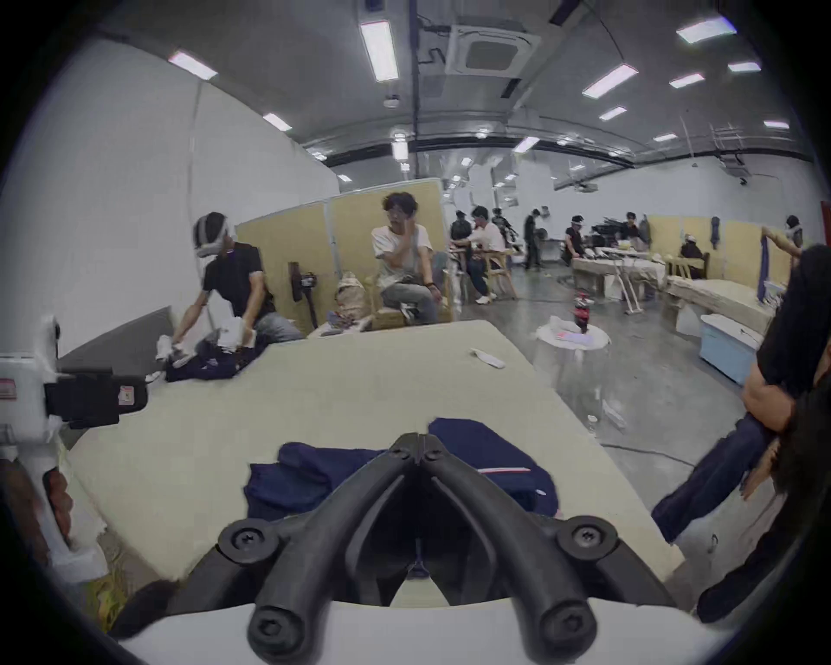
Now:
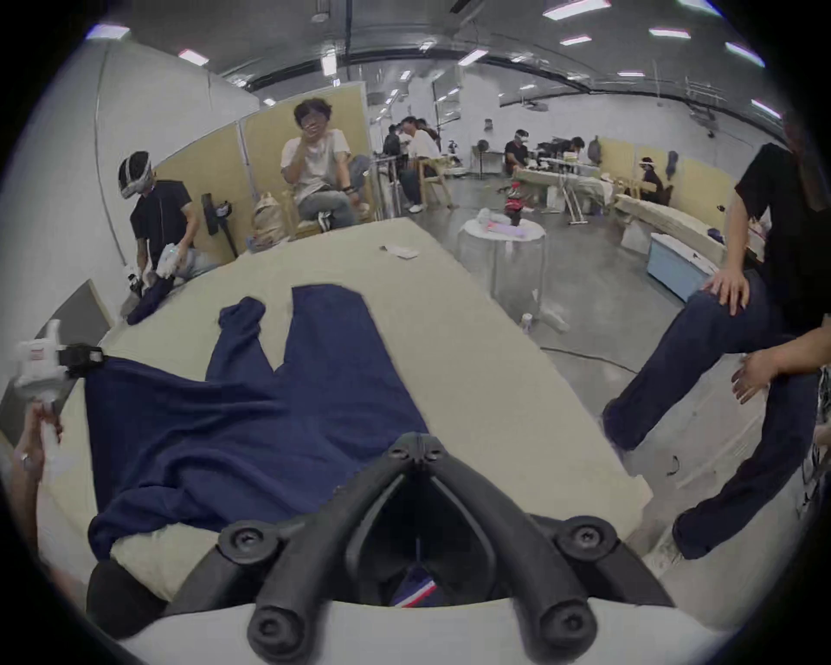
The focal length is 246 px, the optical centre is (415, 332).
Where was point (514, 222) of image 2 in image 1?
[583, 330]
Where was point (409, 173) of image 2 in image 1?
[477, 265]
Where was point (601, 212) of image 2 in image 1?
[655, 297]
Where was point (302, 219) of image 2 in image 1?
[385, 306]
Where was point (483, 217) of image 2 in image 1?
[554, 325]
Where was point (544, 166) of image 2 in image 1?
[600, 255]
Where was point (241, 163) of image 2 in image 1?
[328, 241]
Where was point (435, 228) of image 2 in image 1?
[503, 323]
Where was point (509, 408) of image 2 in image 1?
[584, 498]
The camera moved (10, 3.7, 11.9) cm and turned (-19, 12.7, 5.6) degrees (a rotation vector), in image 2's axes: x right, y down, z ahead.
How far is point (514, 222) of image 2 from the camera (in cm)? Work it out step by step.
In image 1: (583, 330)
Lens distortion: too large to triangulate
Depth by eye ≈ 80.6 cm
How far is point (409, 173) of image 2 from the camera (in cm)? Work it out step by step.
In image 1: (477, 265)
Lens distortion: too large to triangulate
Depth by eye ≈ 273.3 cm
